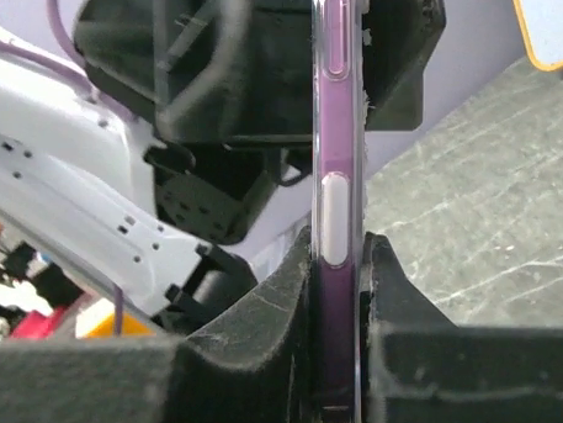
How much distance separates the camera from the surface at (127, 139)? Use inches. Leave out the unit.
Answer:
13.0
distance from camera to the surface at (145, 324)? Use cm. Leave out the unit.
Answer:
50.1
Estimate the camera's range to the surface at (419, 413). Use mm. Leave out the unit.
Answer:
31
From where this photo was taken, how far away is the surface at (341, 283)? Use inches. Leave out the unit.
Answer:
4.1
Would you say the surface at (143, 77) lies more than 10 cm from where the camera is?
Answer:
Yes
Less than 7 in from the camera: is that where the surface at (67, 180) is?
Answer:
No
